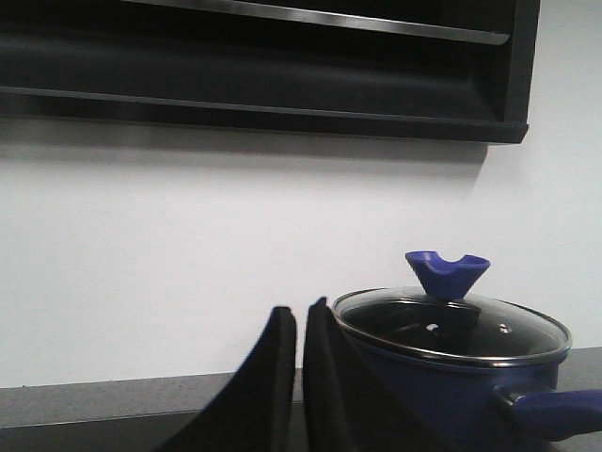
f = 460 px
From where the camera is, is pixel [339, 388] the more distant one compared to pixel [331, 239]? Yes or no?
no

camera to pixel [32, 311] distance pls
53.0 cm

How far does the camera sit from pixel [424, 193]?
64.0 cm

Quick one: pixel [77, 53] nearer the lens than pixel [199, 241]? Yes or no?
yes

Estimate the distance that separates pixel [331, 239] and pixel [424, 193].
14.7 cm

distance camera pixel [495, 112]
59.6 cm

